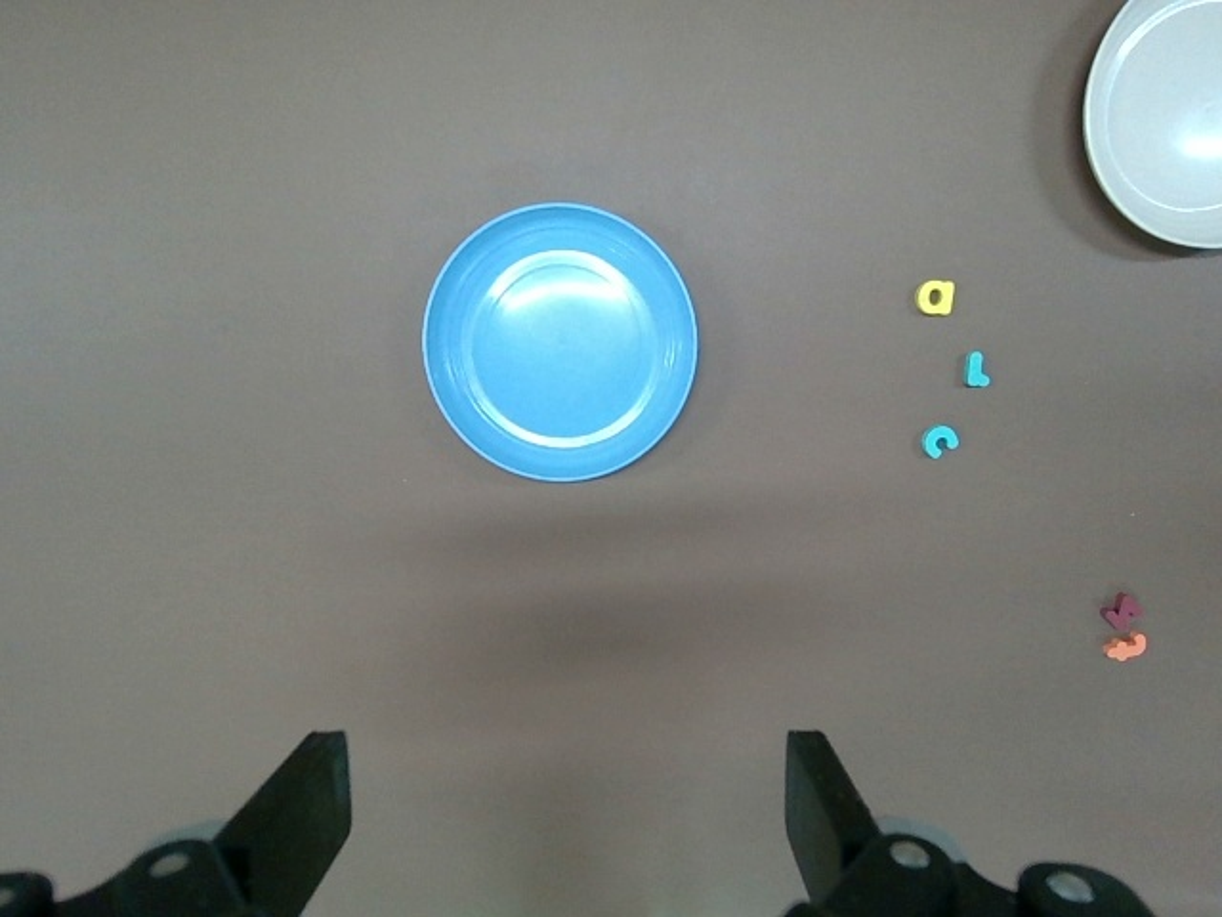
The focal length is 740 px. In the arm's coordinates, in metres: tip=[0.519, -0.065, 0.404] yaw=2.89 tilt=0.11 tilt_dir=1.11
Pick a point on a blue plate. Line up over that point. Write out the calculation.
Blue plate: pixel (558, 316)
Going straight down, the gripper lands at: (615, 446)
Error right in the picture ≈ -0.041 m
Error up in the picture ≈ 0.096 m
Picture right, in the arm's axes = (cos(yaw), sin(yaw)) = (cos(2.89), sin(2.89)) = (-0.969, 0.249)
Picture up, in the arm's axes = (-sin(yaw), cos(yaw)) = (-0.249, -0.969)
Move = error right · picture right + error up · picture up = -0.041 · (-0.969, 0.249) + 0.096 · (-0.249, -0.969) = (0.016, -0.103) m
Target = tip + move = (0.519, -0.065) + (0.016, -0.103) = (0.535, -0.168) m
Distance to move = √(0.016² + (-0.103)²) = 0.104 m
Lined up to begin with (within 0.02 m)? 0.104 ≥ 0.02, so no
